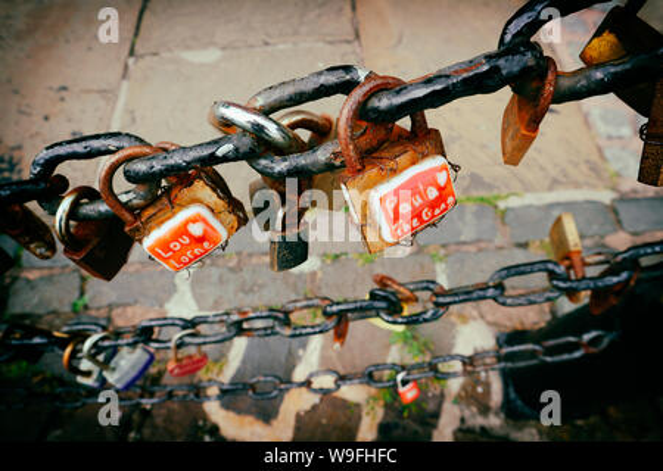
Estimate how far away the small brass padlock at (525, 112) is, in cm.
24.4
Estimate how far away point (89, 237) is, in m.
0.29
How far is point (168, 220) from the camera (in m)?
0.27
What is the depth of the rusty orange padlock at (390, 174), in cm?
25.2
